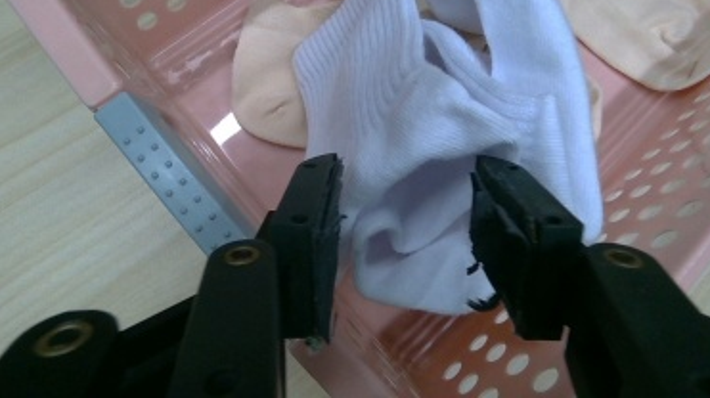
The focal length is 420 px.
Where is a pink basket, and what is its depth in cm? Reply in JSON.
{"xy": [131, 6], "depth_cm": 16.7}
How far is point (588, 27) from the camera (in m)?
0.225
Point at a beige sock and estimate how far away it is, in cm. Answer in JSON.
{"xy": [268, 106], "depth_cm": 19.4}
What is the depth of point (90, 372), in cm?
5.0
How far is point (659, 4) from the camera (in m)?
0.231
